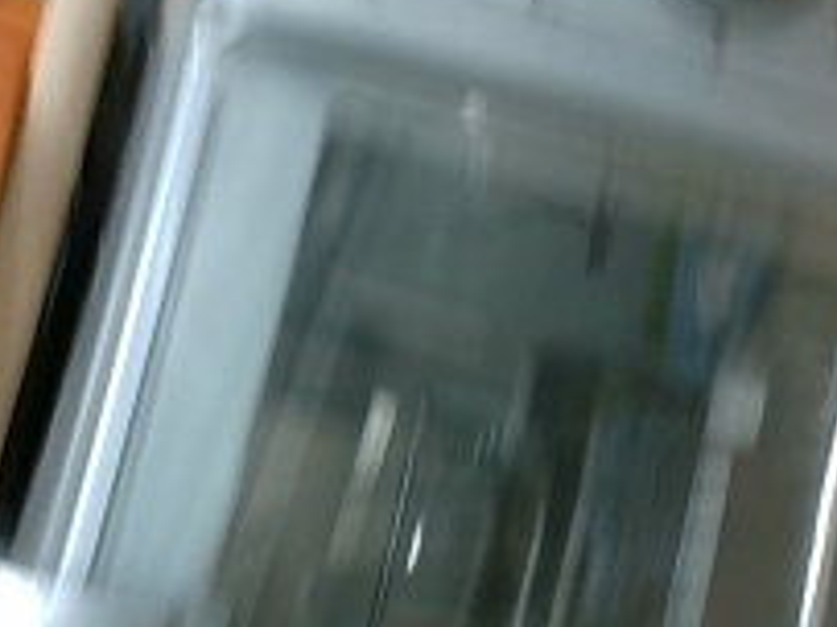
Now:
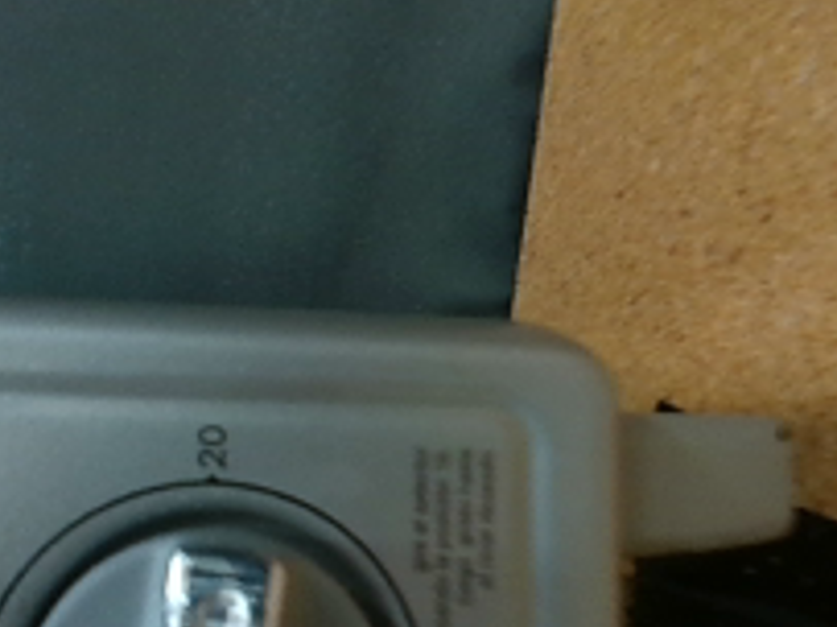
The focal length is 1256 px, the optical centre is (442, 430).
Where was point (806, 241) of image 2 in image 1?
out of view
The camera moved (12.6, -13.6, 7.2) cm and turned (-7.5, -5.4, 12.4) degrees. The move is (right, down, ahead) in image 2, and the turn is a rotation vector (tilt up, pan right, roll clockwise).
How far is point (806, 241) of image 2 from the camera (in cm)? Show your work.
In image 1: out of view, so can't triangulate
Estimated depth: about 23.3 cm
